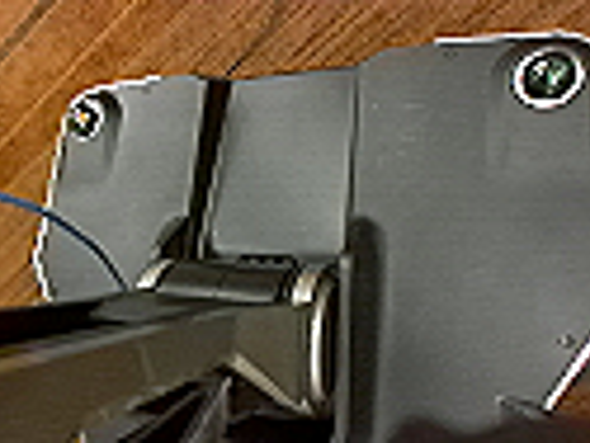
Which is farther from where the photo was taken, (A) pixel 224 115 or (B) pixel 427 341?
(A) pixel 224 115

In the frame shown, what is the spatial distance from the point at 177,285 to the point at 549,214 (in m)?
0.33

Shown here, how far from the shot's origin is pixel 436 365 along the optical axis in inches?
14.82

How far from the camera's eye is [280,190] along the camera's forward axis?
0.48m

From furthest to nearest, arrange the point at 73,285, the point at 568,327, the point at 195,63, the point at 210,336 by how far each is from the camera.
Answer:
the point at 195,63 > the point at 73,285 > the point at 568,327 > the point at 210,336

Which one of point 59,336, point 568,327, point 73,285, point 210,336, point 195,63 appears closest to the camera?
point 59,336

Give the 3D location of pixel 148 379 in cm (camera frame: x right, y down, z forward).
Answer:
(-6.2, 6.7, 18.0)

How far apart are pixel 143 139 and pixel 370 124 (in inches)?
11.18

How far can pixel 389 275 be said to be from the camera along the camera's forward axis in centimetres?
39.8

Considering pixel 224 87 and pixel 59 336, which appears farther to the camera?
pixel 224 87

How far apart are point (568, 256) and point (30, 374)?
392 mm

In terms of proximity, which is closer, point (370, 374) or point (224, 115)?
point (370, 374)

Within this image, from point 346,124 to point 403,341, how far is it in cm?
24.2

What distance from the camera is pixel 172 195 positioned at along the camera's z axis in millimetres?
502

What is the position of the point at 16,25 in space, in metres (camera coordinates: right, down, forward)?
(-0.589, -0.416, 0.903)

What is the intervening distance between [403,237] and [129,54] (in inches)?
28.22

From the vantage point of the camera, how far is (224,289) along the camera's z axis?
0.35m

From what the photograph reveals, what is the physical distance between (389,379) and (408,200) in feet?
0.55

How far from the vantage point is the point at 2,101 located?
0.89 m

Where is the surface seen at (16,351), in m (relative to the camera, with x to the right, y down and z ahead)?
(-0.090, 0.042, 0.138)

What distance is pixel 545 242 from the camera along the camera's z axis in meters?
0.37

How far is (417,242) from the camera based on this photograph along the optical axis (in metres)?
0.40

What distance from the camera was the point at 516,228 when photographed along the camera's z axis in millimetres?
380
